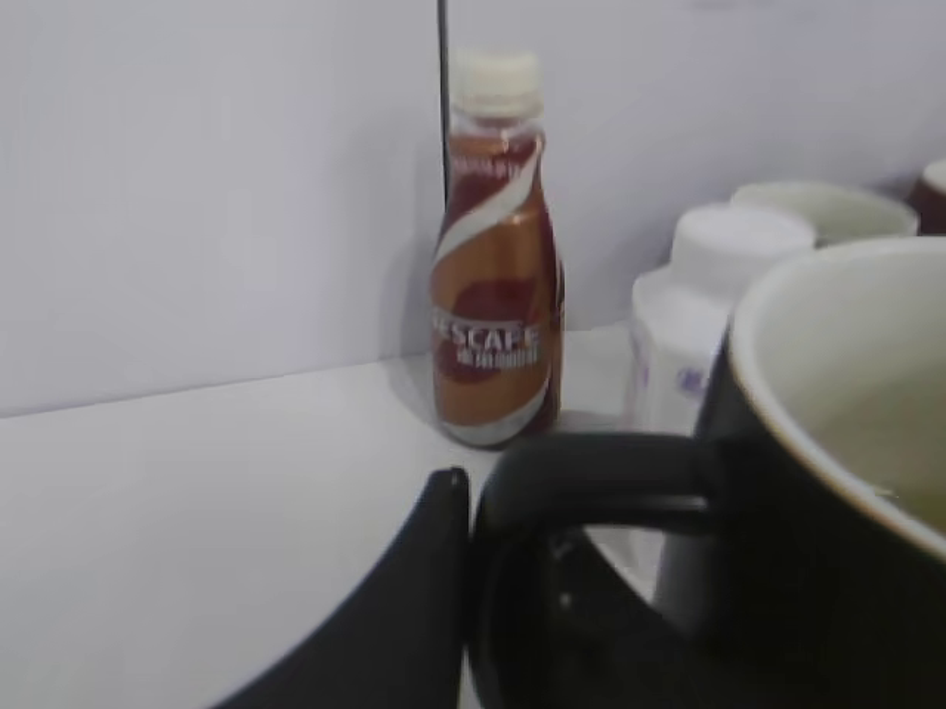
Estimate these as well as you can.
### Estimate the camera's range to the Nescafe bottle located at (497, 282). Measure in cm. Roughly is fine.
About 28 cm from the camera.

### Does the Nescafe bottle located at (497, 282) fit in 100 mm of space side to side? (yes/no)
Yes.

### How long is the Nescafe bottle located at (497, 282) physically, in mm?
Roughly 154 mm.

